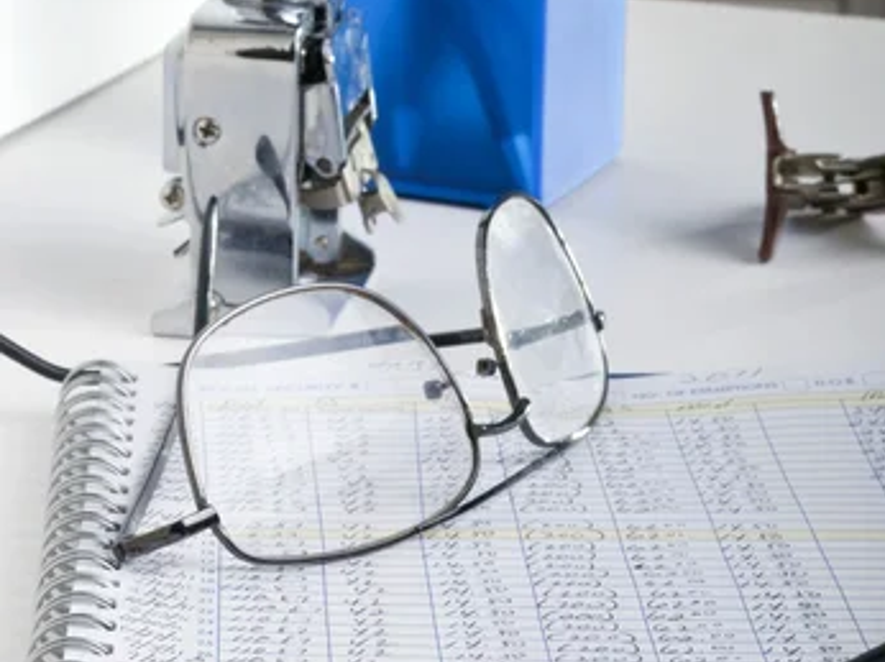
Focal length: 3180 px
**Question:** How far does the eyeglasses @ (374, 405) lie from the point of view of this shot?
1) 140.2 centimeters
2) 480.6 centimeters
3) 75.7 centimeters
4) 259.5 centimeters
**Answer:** 3

